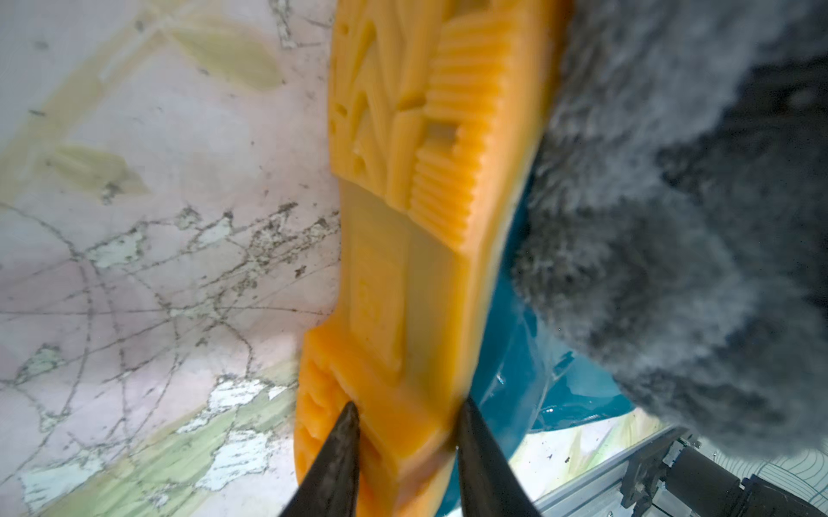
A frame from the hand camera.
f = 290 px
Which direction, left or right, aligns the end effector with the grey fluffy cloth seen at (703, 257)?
Hmm, right.
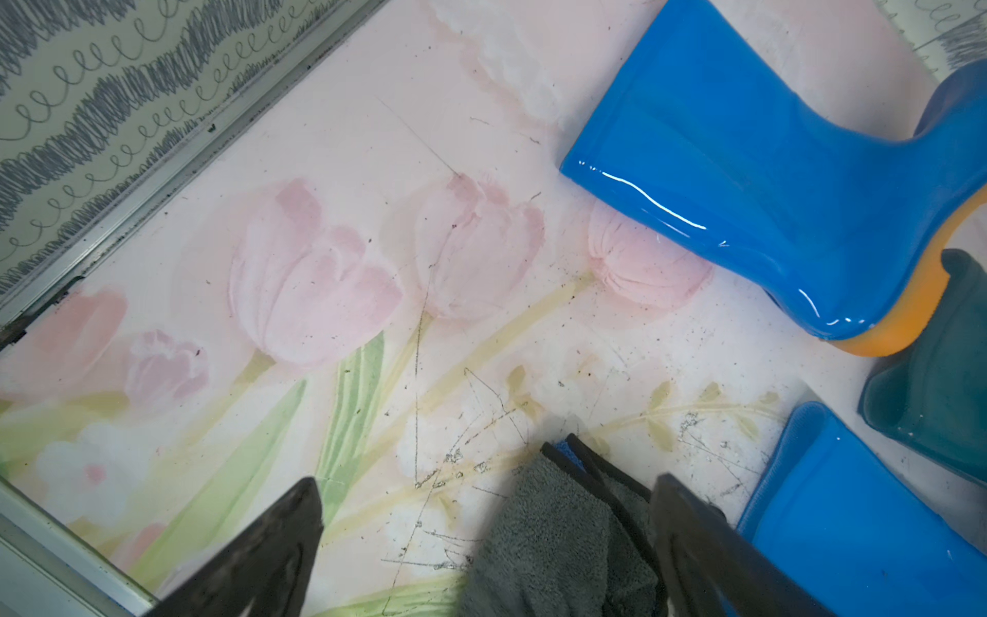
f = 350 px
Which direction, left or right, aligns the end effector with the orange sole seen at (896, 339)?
Hmm, right.
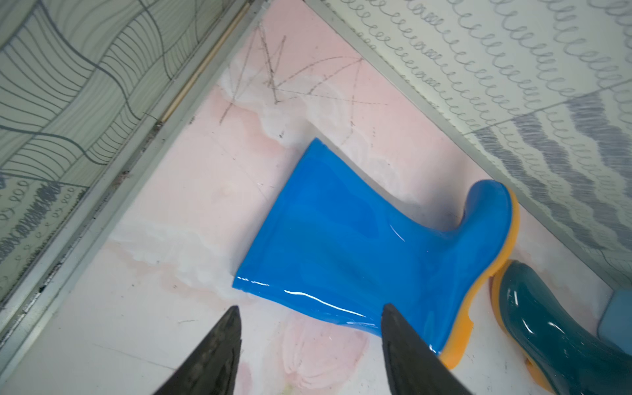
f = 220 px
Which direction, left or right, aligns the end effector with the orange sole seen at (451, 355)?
Hmm, right.
